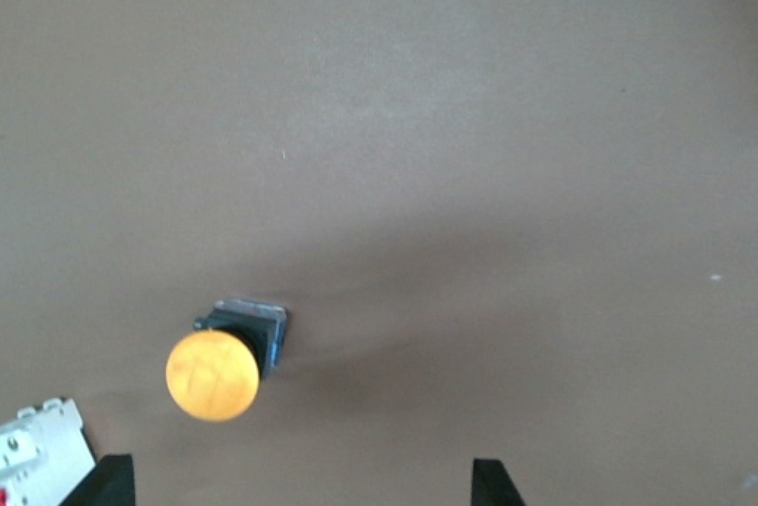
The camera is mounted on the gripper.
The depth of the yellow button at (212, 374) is 237 millimetres.
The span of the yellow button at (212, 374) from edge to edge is 39 millimetres.
